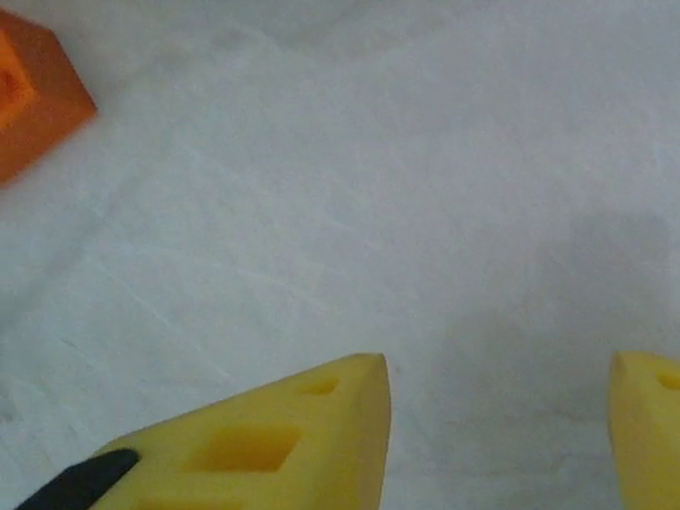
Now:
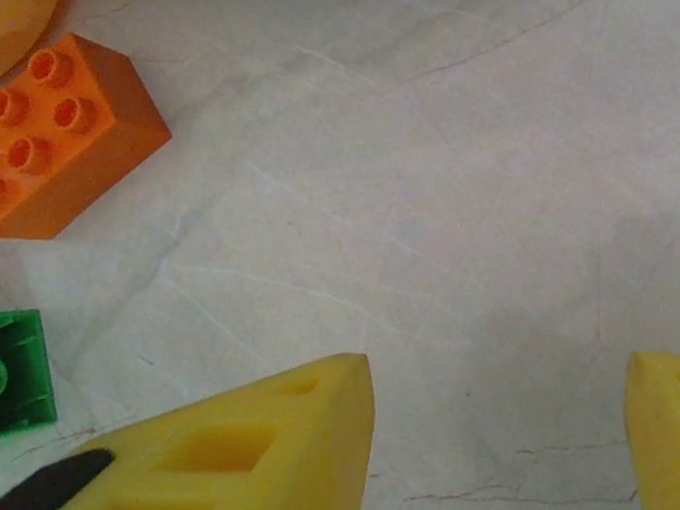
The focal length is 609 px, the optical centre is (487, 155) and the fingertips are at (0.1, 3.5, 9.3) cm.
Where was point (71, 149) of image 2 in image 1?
out of view
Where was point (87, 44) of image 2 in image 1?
[9, 17]
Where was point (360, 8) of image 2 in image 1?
out of view
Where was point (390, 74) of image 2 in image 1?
[325, 54]
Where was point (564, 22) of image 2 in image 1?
[499, 5]
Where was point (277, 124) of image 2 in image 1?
[209, 102]
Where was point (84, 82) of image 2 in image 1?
[4, 56]
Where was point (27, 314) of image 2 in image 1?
out of view
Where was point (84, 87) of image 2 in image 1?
[4, 60]
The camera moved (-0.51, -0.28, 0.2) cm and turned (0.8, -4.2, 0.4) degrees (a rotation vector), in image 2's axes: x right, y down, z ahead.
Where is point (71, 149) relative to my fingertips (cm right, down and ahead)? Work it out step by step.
Match in image 1: out of view, so can't triangulate
Depth: about 15.0 cm
Right of the camera: about -10.4 cm
Down from the camera: about -0.1 cm
Offset = (right, down, depth) - fingertips = (-10.4, -0.1, 15.0) - (0.1, 3.5, 9.3) = (-10.5, -3.6, 5.7) cm
Would closing now pinch that exact spot? no
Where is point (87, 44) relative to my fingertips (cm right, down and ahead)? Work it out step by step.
Match in image 1: (9, 17)
Lens distortion: small
With the camera's turn undone = (9, 17) rotated by (-0.8, 4.2, -0.4) degrees = (78, 36)
Disparity in x = 78 - 87 = -9 px, too small to triangulate
Depth: about 16.1 cm
Right of the camera = (x - centre x) * depth / focal length = (87 - 487) * 16.1 / 609 = -10.6 cm
Down from the camera = (y - centre y) * depth / focal length = (44 - 155) * 16.1 / 609 = -2.9 cm
Offset = (right, down, depth) - fingertips = (-10.6, -2.9, 16.1) - (0.1, 3.5, 9.3) = (-10.7, -6.4, 6.8) cm
Would closing now pinch that exact spot? no
